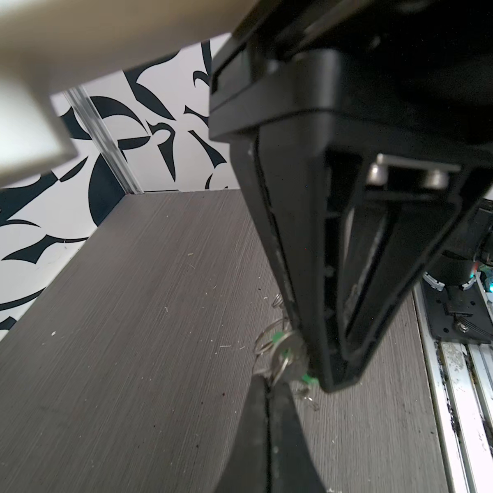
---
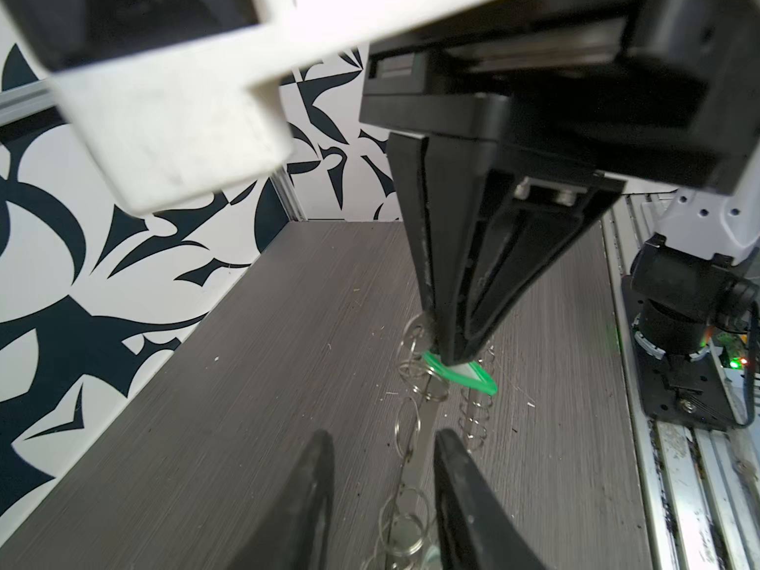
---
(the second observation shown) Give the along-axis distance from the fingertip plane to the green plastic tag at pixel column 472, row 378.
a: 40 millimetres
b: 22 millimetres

a

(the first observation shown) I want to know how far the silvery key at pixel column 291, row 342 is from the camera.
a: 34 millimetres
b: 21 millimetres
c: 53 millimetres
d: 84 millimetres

d

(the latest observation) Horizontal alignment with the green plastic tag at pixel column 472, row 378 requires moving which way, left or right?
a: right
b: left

a

